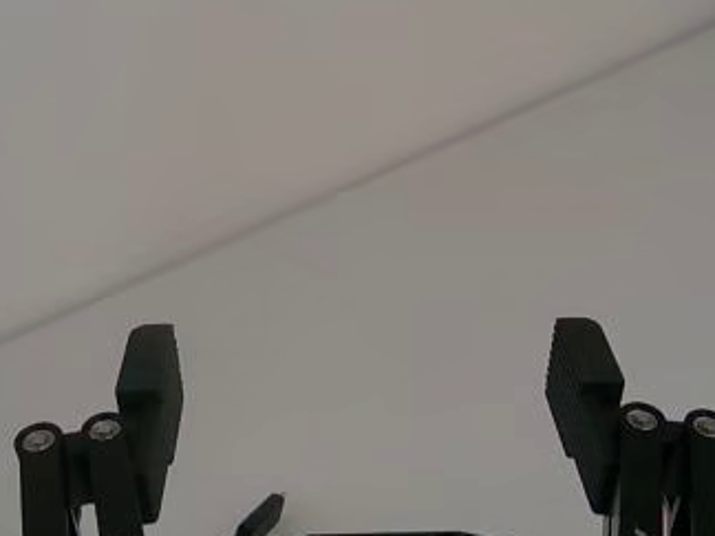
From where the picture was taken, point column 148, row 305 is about 48.3cm away.
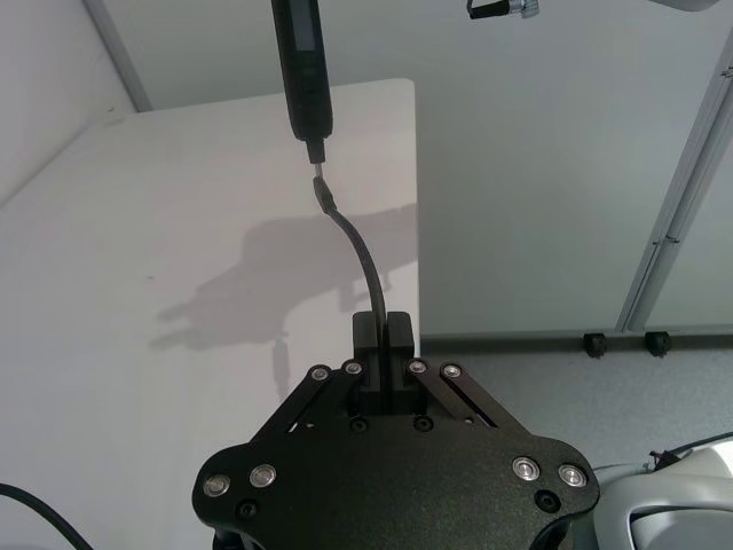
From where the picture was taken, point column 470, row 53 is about 77.5cm away.
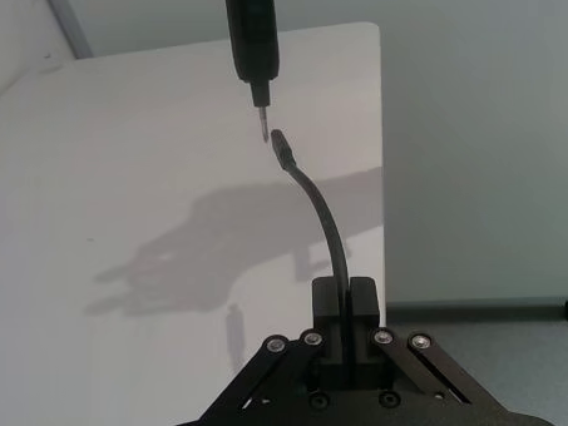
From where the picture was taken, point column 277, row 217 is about 47.1cm away.
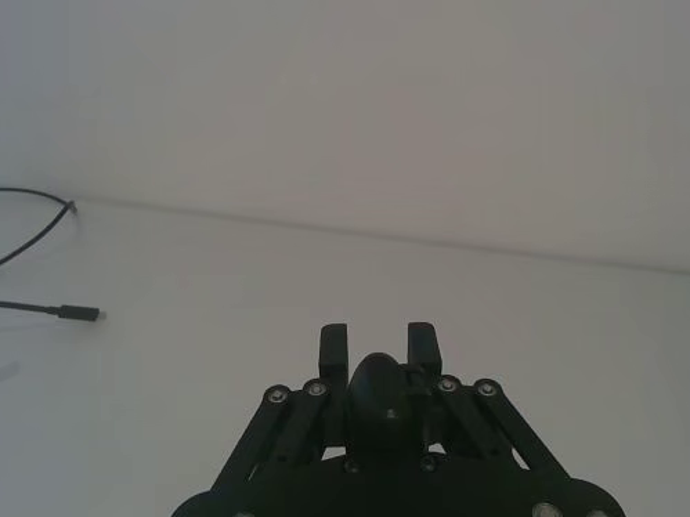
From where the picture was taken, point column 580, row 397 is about 39.3cm away.
